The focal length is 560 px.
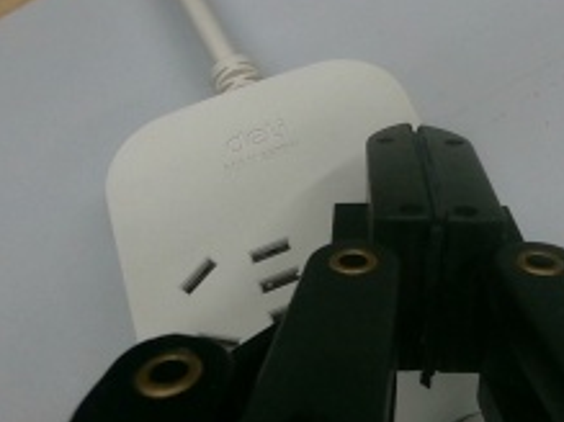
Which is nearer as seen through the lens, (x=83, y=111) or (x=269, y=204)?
(x=269, y=204)

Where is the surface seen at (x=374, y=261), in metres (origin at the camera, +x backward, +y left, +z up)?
(-0.075, -0.013, -0.007)

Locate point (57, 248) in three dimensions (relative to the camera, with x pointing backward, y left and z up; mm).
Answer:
(-158, 57, -10)

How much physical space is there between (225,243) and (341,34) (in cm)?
8.8

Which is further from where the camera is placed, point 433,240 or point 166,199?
point 166,199

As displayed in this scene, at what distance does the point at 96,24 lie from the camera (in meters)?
0.190

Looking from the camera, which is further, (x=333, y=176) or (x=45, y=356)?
(x=45, y=356)

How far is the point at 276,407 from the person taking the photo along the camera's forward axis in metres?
0.055

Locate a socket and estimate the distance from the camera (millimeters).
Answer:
[271, 268], 111 millimeters

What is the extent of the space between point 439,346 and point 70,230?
4.33 inches

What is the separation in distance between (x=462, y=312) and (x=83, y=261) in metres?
0.106

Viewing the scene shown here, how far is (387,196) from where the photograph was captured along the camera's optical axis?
3.36 inches

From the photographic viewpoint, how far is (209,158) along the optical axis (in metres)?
0.124

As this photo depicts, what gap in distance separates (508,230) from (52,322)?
0.114 meters

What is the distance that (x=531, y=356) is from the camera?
61 mm

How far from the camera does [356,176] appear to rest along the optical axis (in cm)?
11.5

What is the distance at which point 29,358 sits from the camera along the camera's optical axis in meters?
0.146

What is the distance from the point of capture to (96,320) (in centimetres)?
14.7
